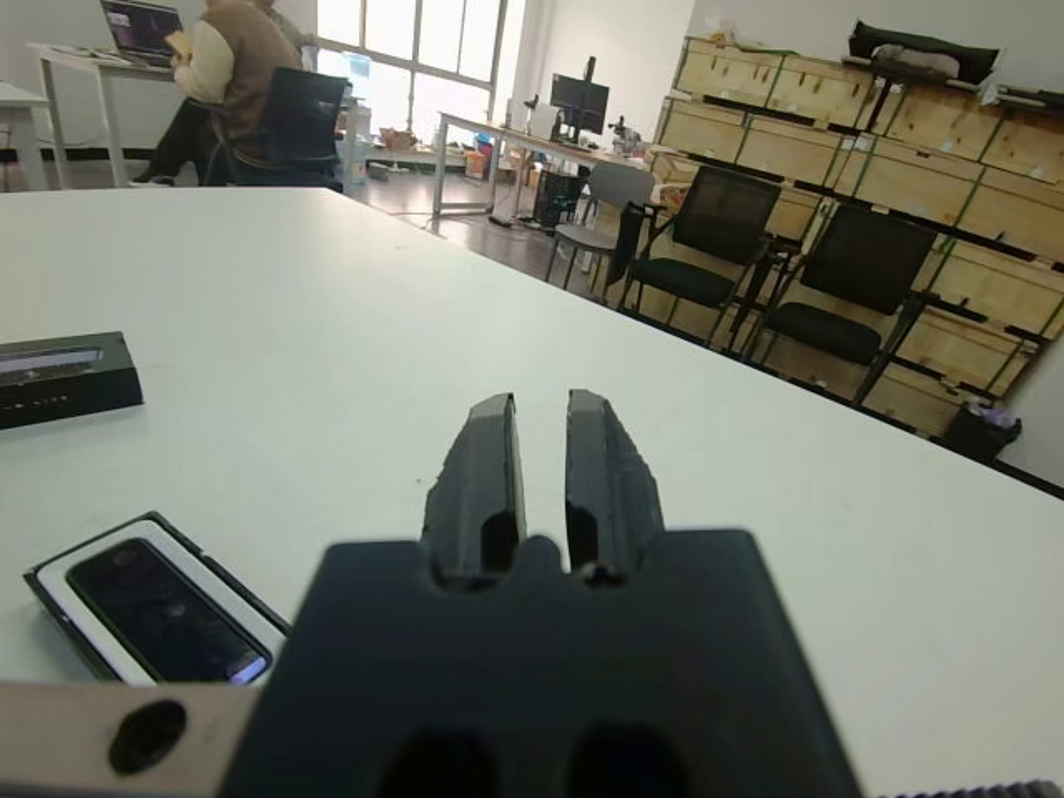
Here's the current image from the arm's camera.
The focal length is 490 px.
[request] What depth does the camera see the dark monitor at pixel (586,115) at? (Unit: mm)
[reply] The camera is separated from the dark monitor at pixel (586,115) by 4210 millimetres.
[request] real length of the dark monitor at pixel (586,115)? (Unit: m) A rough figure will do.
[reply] The span of the dark monitor at pixel (586,115) along its longest direction is 0.51 metres.
